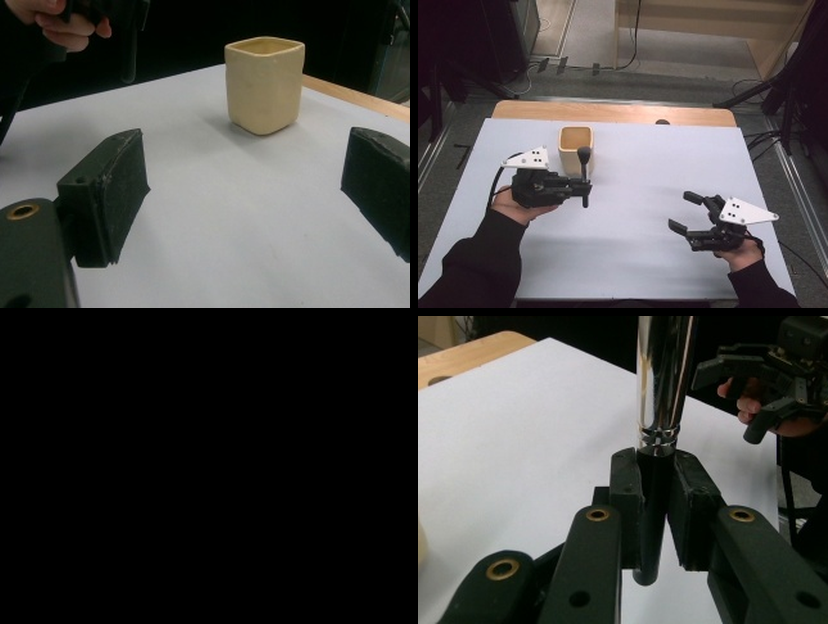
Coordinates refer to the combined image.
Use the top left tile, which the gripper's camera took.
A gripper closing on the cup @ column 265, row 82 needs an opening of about 10.1 centimeters.
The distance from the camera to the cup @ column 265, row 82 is 33.4 centimeters.
